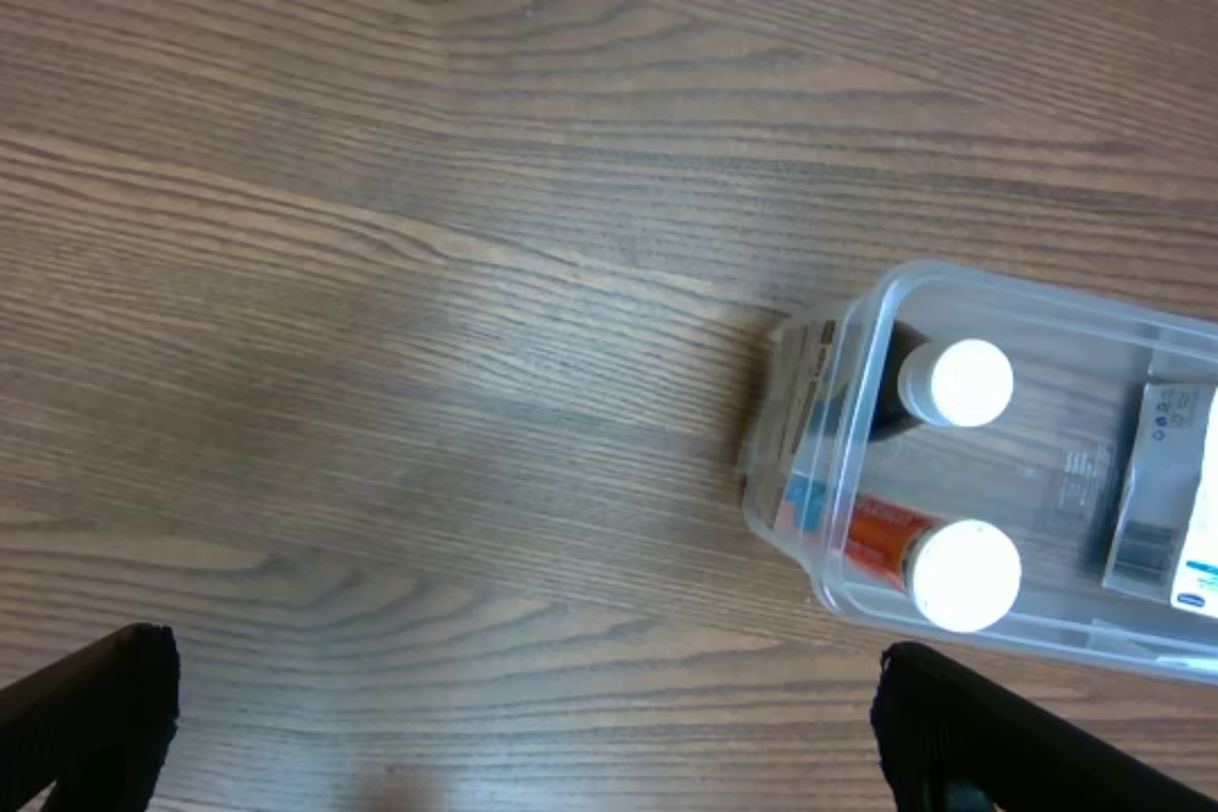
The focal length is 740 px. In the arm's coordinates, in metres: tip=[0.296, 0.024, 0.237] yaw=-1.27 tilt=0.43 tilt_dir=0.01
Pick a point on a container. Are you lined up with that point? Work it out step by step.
Container: pixel (1020, 472)
Going straight down, the gripper lands at: (452, 459)
Offset right in the image ~ 0.290 m
Offset up in the image ~ -0.009 m
Image right, in the arm's axes = (cos(yaw), sin(yaw)) = (cos(-1.27), sin(-1.27)) = (0.296, -0.955)
Image up, in the arm's axes = (-sin(yaw), cos(yaw)) = (0.955, 0.296)
Move = offset right * image right + offset up * image up = 0.290 * (0.296, -0.955) + (-0.009) * (0.955, 0.296) = (0.077, -0.280) m
Target = tip + move = (0.296, 0.024) + (0.077, -0.280) = (0.373, -0.256) m
Length of the move = sqrt(0.077**2 + (-0.280)**2) = 0.290 m
Lined up (within 0.02 m)? 0.290 >= 0.02, so no
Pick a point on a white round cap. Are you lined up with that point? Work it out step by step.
White round cap: pixel (964, 562)
Going straight down, the gripper lands at: (452, 459)
Offset right in the image ~ 0.149 m
Offset up in the image ~ -0.017 m
Image right, in the arm's axes = (cos(yaw), sin(yaw)) = (cos(-1.27), sin(-1.27)) = (0.296, -0.955)
Image up, in the arm's axes = (-sin(yaw), cos(yaw)) = (0.955, 0.296)
Move = offset right * image right + offset up * image up = 0.149 * (0.296, -0.955) + (-0.017) * (0.955, 0.296) = (0.028, -0.147) m
Target = tip + move = (0.296, 0.024) + (0.028, -0.147) = (0.324, -0.123) m
Length of the move = sqrt(0.028**2 + (-0.147)**2) = 0.150 m
Lined up (within 0.02 m)? 0.150 >= 0.02, so no
